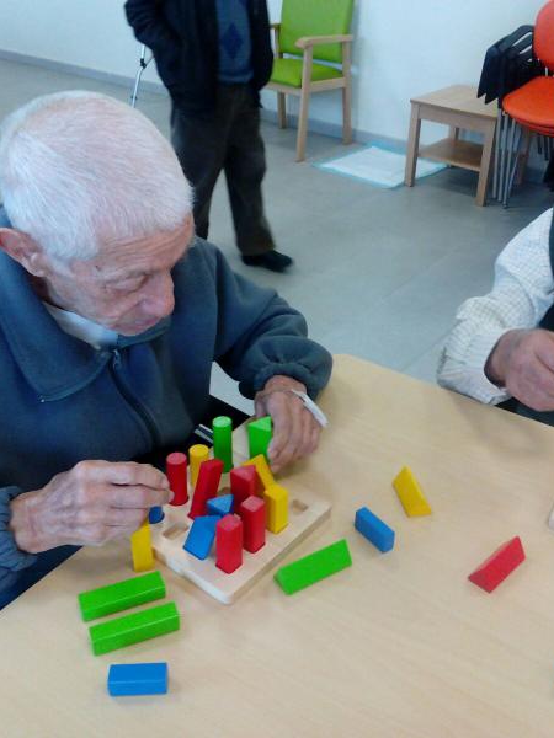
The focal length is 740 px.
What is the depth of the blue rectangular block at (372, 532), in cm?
94.3
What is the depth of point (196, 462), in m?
0.992
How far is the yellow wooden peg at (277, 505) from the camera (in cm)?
93.8
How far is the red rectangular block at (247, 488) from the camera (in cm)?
94.2
